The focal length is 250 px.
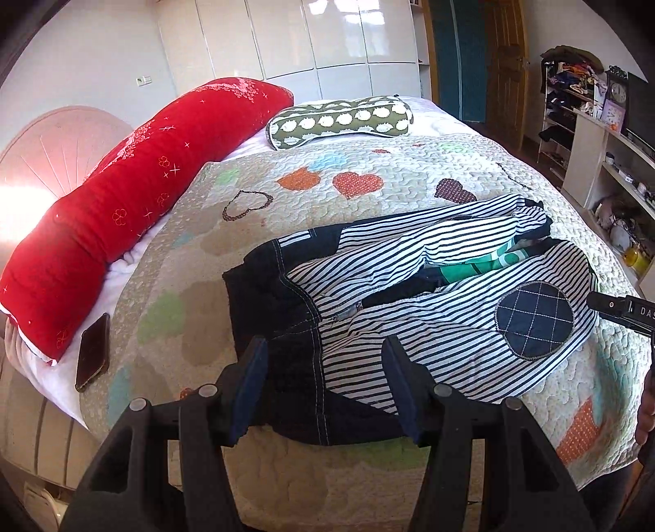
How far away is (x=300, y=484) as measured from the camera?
0.492 feet

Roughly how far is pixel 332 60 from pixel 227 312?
2139 mm

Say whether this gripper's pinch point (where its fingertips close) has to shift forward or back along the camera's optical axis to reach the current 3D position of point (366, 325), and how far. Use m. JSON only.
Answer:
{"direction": "forward", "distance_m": 0.096}

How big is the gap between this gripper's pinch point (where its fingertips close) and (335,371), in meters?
0.084

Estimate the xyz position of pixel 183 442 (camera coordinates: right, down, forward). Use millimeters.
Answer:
(-39, 46, 50)

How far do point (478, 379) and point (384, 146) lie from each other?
554mm

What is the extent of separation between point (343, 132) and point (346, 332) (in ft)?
1.964

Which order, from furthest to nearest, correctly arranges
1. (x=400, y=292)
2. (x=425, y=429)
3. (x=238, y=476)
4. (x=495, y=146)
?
(x=495, y=146), (x=400, y=292), (x=238, y=476), (x=425, y=429)

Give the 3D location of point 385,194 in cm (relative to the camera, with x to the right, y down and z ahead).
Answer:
(9.8, -13.2, 39.4)

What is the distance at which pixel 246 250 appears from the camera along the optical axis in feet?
1.150

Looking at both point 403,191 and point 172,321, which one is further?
point 403,191

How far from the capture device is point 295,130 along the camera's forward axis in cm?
61.8

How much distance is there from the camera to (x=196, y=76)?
1483mm

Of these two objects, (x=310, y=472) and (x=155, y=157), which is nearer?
(x=310, y=472)

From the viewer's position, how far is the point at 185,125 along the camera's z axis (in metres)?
0.511

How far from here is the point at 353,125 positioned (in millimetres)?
593

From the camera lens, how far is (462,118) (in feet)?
7.739

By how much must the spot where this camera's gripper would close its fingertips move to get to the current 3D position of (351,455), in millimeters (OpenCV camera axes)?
(20, 108, 32)

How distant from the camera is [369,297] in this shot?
24.8 centimetres

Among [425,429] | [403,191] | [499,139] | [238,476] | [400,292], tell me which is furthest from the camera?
[499,139]

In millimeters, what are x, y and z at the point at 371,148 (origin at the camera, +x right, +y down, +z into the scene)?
(112, -307, 550)

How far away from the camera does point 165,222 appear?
0.505 m

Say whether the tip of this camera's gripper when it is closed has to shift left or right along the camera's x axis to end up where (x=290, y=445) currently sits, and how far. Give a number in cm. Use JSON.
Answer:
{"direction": "left", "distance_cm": 2.9}

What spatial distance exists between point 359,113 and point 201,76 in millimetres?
1998

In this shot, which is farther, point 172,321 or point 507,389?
point 172,321

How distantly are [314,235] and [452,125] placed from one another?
72.0cm

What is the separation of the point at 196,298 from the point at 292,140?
0.539m
